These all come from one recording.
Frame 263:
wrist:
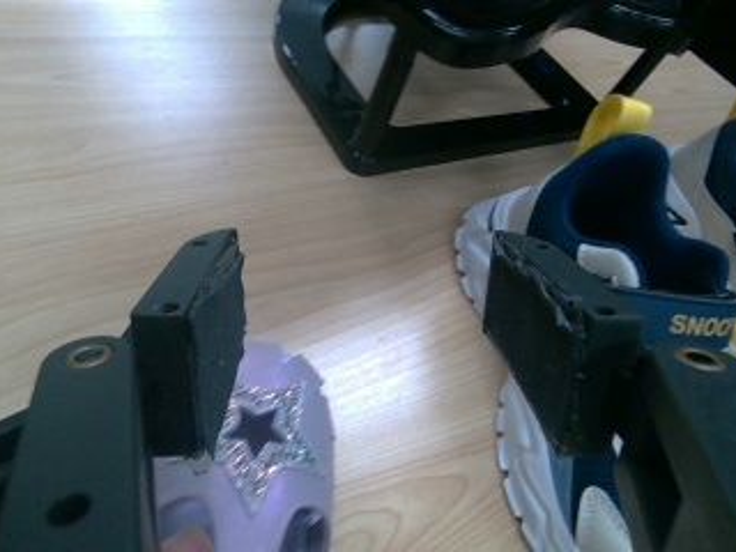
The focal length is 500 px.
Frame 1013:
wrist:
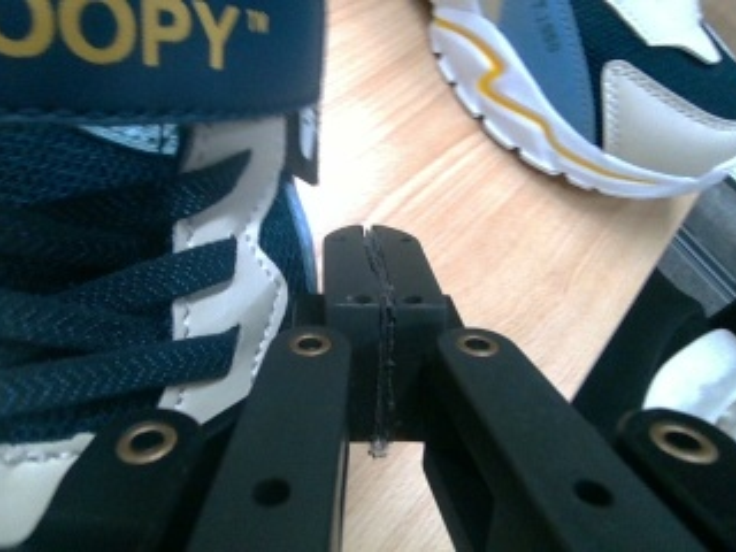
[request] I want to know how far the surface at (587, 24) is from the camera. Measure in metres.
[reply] 0.172m
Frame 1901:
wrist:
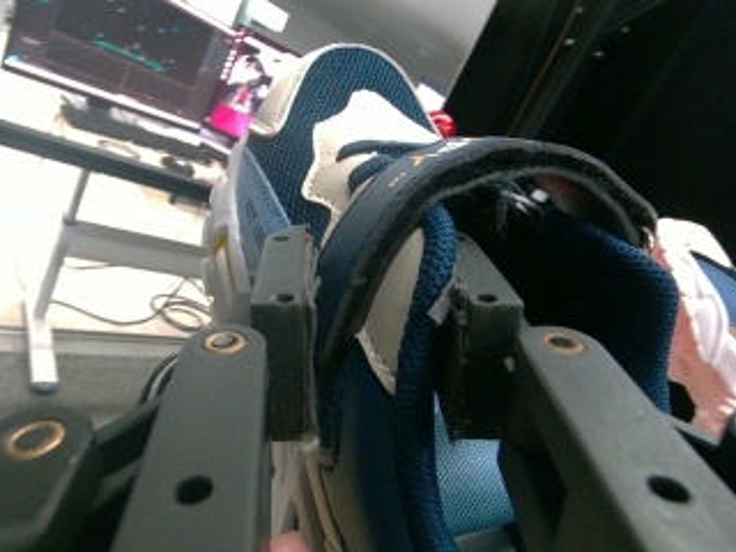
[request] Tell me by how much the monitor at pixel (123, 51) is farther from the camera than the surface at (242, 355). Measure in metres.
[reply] 1.310m
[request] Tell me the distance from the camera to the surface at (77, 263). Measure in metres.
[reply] 2.030m
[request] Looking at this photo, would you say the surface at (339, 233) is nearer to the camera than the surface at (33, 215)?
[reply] yes
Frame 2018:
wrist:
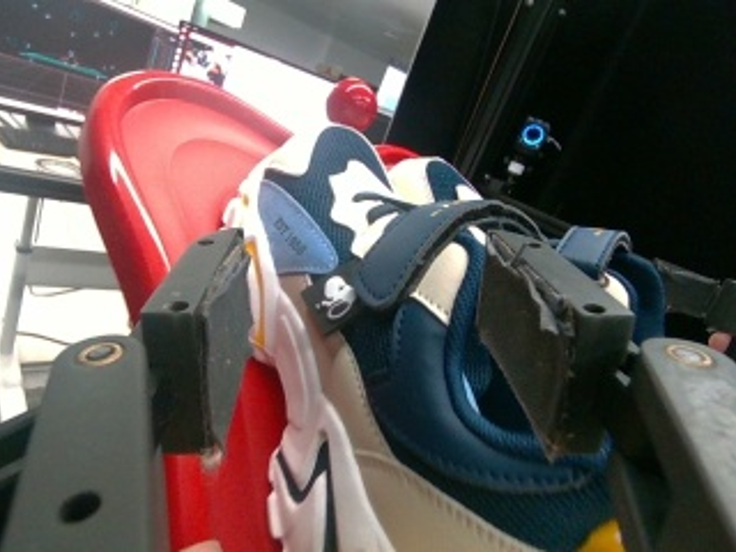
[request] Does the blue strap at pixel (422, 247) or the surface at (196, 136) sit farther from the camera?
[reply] the surface at (196, 136)
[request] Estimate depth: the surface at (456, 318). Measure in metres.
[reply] 0.142m
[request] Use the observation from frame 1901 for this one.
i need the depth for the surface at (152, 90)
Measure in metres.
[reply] 1.509m
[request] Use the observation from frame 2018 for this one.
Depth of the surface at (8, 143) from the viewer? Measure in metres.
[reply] 1.127m
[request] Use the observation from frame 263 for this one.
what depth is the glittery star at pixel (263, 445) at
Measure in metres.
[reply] 0.157m
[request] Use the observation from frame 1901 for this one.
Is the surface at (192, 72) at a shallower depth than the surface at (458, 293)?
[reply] no
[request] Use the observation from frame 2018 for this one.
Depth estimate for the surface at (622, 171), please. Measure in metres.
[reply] 1.306m
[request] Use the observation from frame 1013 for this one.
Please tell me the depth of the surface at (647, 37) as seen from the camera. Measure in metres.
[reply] 0.173m
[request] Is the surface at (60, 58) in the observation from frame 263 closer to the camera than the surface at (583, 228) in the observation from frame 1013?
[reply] no
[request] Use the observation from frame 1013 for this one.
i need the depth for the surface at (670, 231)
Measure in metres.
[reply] 0.224m
